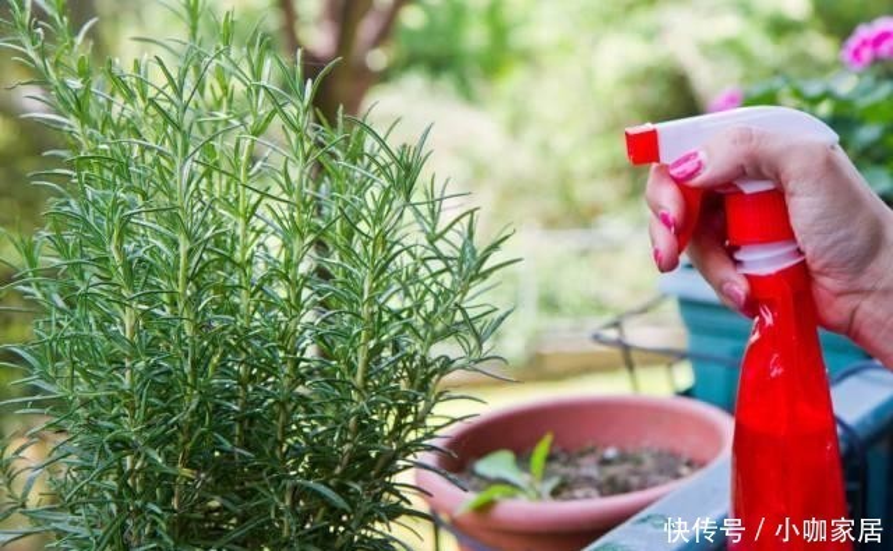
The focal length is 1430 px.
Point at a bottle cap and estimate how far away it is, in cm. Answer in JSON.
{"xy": [756, 218], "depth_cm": 66.5}
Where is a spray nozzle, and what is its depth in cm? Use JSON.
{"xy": [752, 195], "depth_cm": 66.4}
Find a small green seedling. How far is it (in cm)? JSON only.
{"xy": [512, 477], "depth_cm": 86.8}
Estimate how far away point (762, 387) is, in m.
0.658
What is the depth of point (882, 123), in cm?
128.0
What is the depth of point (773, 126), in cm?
65.8
